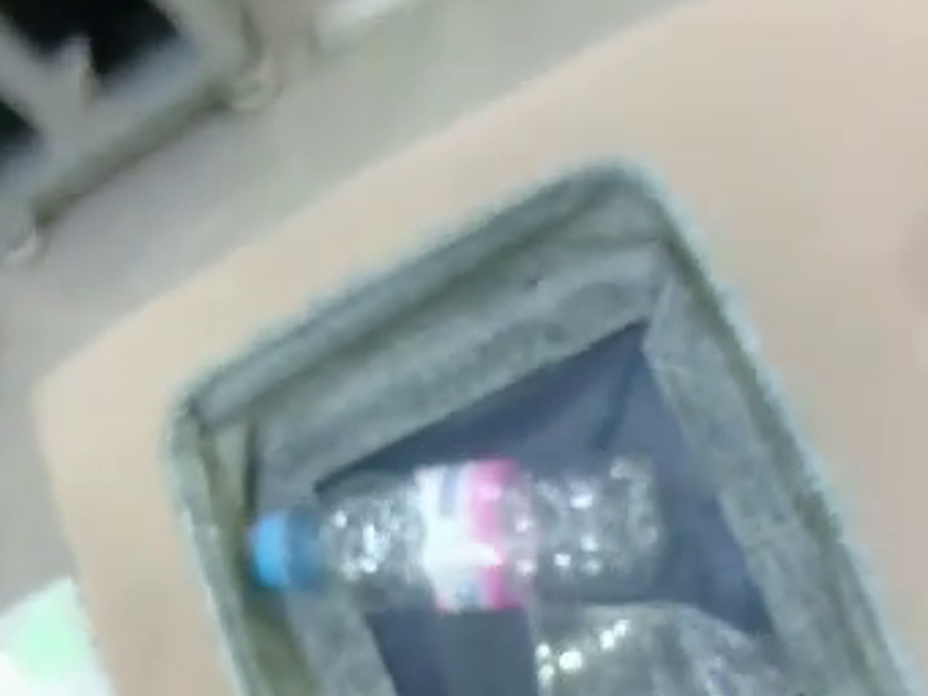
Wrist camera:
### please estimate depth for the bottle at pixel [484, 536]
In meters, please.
The bottle at pixel [484, 536] sits about 0.37 m away.

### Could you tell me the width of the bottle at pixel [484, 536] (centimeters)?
Probably around 6 cm.

